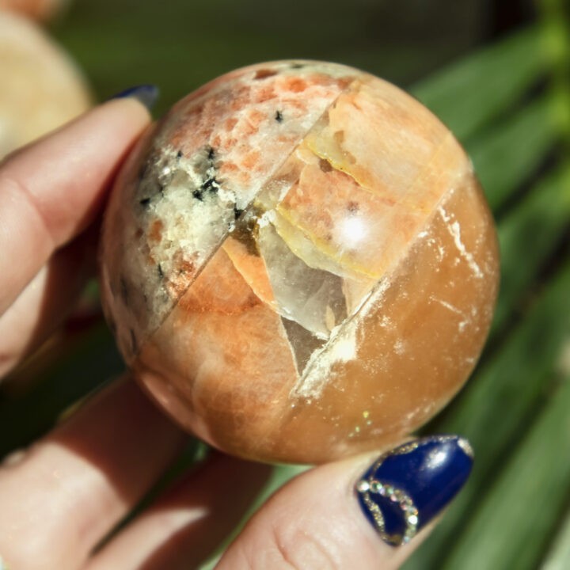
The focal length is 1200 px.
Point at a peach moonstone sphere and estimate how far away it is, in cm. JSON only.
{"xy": [298, 264], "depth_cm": 17.2}
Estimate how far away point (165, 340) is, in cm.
17.8
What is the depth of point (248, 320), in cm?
17.3
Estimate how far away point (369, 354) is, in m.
0.176
